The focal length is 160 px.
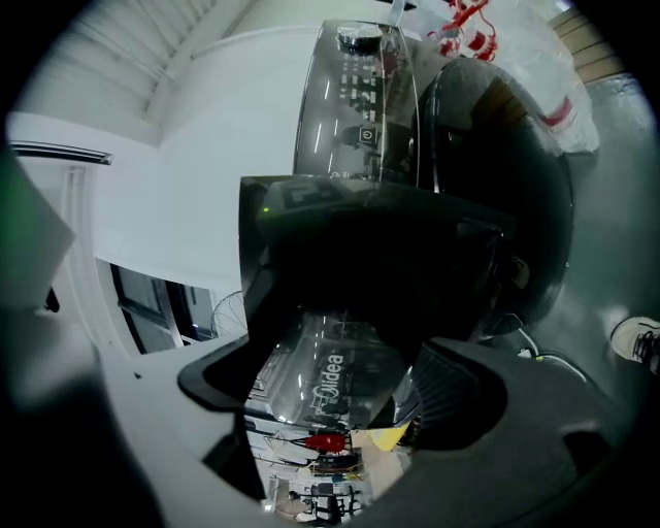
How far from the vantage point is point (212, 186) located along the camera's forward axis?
0.856m

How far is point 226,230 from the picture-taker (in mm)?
930

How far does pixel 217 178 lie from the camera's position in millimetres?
847

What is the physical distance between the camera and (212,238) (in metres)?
0.936

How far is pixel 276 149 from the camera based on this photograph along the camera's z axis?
2.726 feet

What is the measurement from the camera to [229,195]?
880 millimetres

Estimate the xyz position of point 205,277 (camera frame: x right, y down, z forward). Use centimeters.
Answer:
(-95.2, 13.4, 99.4)

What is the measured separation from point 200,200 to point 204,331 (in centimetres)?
168.2

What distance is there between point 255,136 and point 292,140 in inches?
10.30

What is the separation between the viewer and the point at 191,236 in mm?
921

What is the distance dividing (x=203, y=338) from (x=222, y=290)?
1.297 metres

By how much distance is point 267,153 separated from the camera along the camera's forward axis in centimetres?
83.4

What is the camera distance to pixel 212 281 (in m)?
1.001

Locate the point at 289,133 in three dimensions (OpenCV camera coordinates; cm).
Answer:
(-26.5, -80.5, 81.1)

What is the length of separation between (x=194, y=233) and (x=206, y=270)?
0.291 m

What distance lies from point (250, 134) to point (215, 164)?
315 millimetres

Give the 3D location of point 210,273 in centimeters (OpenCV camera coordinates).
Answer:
(-89.4, 10.0, 98.9)
